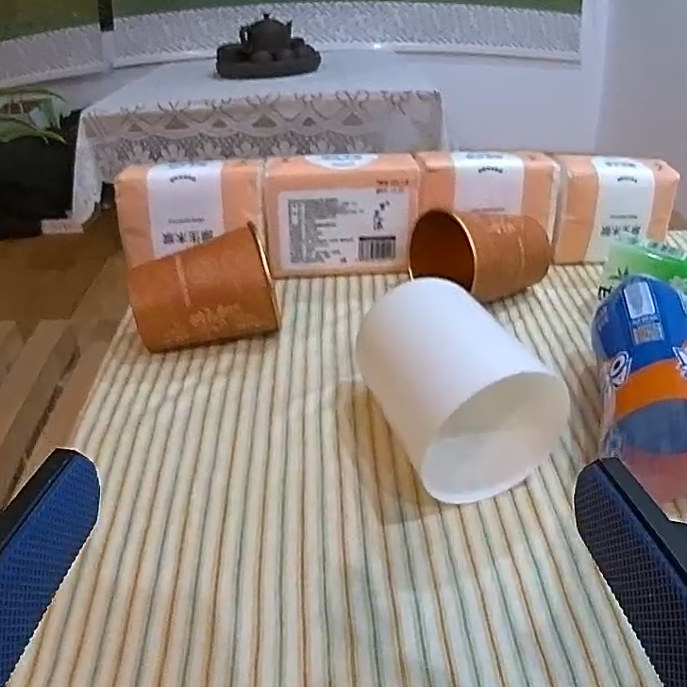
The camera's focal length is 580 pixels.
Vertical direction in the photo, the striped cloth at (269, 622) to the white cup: up.
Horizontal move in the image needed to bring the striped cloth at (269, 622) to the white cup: right.
